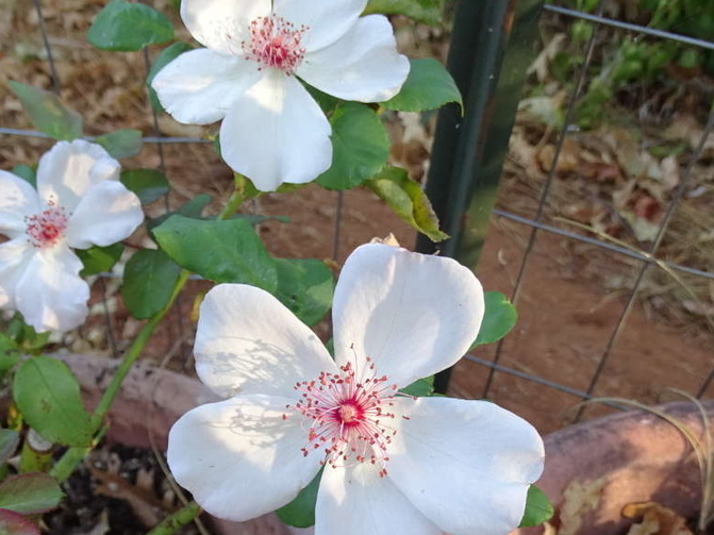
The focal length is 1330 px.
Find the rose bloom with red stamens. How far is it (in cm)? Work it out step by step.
Position in the image: (357, 422)
Opposite edges: (200, 327), (519, 521)
Size in the image = sqrt((519 - 200)**2 + (521 - 327)**2) = 373 px
Actual size ~ 8.7 cm
Depth = focal length * actual size / size in the image = 1330 * 8.7 / 373 = 31.0 cm
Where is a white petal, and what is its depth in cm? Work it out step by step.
Position in the image: (466, 465)
Opposite edges: (399, 425), (525, 499)
Size in the image = sqrt((525 - 399)**2 + (499 - 425)**2) = 146 px
Actual size ~ 3.3 cm
Depth = focal length * actual size / size in the image = 1330 * 3.3 / 146 = 30.1 cm
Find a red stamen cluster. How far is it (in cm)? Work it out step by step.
Position in the image: (349, 415)
Opposite edges: (322, 372), (384, 474)
Size in the image = sqrt((384 - 322)**2 + (474 - 372)**2) = 119 px
Actual size ~ 2.8 cm
Depth = focal length * actual size / size in the image = 1330 * 2.8 / 119 = 31.3 cm
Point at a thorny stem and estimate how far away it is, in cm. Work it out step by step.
Position in the image: (138, 347)
Opposite edges: (57, 479), (247, 181)
Size in the image = sqrt((247 - 57)**2 + (479 - 181)**2) = 353 px
Actual size ~ 10.6 cm
Depth = focal length * actual size / size in the image = 1330 * 10.6 / 353 = 39.9 cm
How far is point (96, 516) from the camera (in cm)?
50.5
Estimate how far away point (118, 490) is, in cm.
49.9
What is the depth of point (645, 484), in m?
0.44
